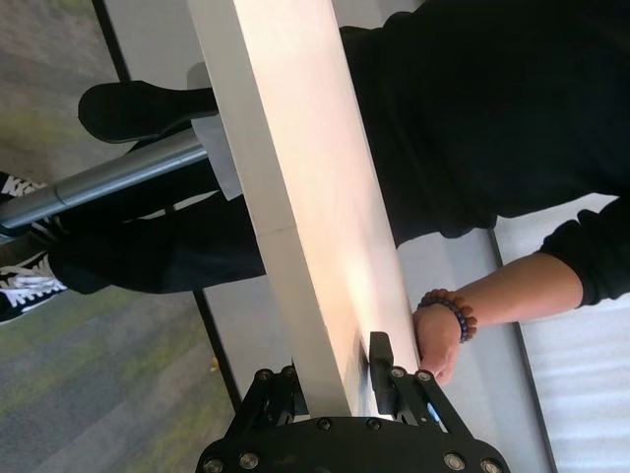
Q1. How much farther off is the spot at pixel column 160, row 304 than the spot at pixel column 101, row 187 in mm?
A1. About 848 mm

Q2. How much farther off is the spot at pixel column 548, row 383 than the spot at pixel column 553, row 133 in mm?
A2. About 648 mm

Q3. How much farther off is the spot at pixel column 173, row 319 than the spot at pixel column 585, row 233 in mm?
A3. About 734 mm

